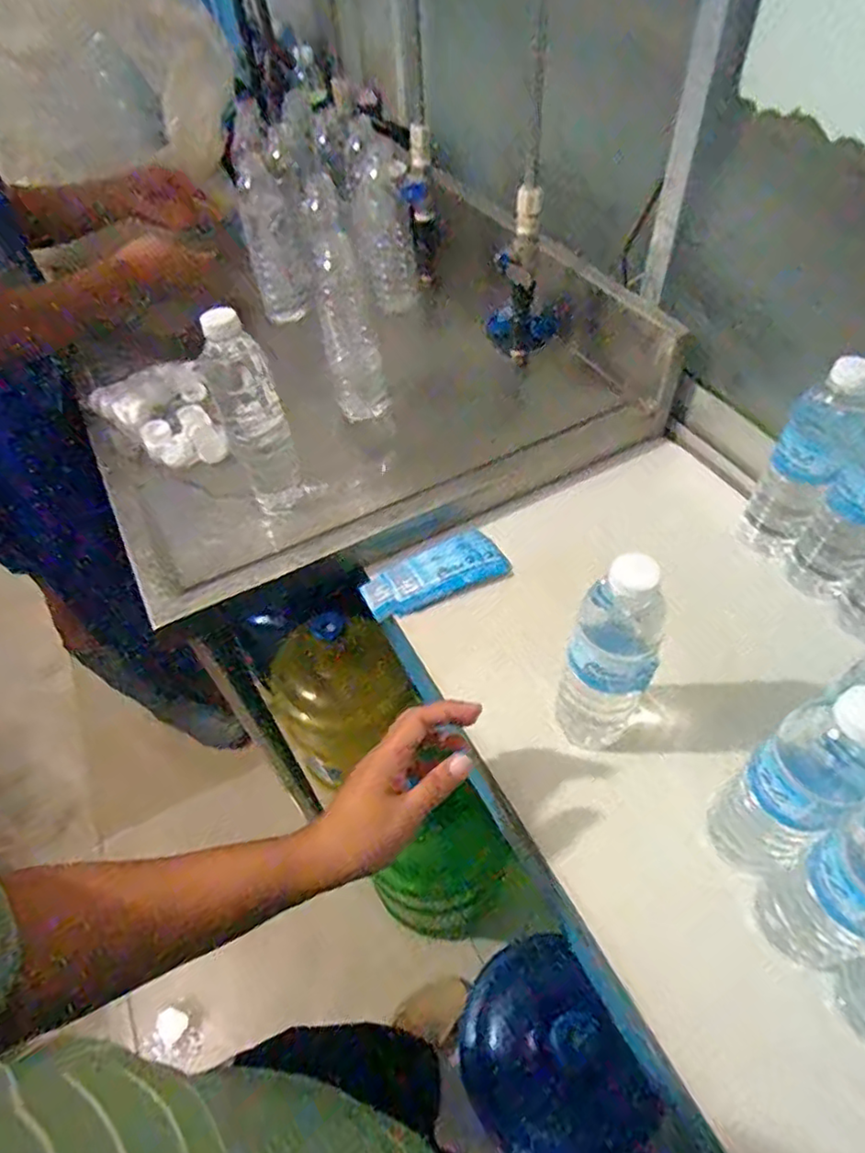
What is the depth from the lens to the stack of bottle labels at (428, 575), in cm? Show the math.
Edge pixels: (365, 602), (499, 548)
True size parallel to the image plane ≈ 15.1 cm
Size in the image = √((499 - 365)² + (602 - 548)²) = 144 px
Focal length ≈ 640 px
Depth = focal length × true size / size in the image = 640 × 15.1 / 144 = 67.1 cm
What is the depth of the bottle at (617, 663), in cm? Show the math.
Edge pixels: (646, 555), (581, 748)
True size parallel to the image plane ≈ 15.3 cm
Size in the image = √((646 - 581)² + (748 - 555)²) = 204 px
Depth = focal length × true size / size in the image = 640 × 15.3 / 204 = 48.0 cm
